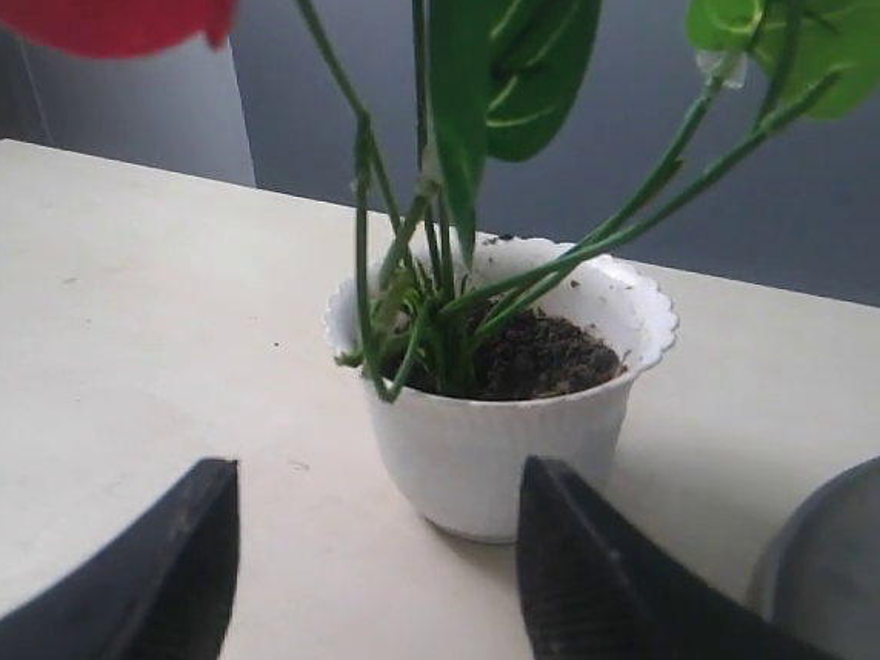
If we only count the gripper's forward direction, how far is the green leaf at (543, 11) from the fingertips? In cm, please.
5.3
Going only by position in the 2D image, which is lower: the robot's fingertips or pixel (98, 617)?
Pixel (98, 617).
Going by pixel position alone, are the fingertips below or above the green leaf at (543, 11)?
Below.
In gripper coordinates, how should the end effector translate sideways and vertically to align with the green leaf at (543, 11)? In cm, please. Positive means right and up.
[3.1, 7.4]
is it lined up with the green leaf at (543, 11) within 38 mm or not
No.
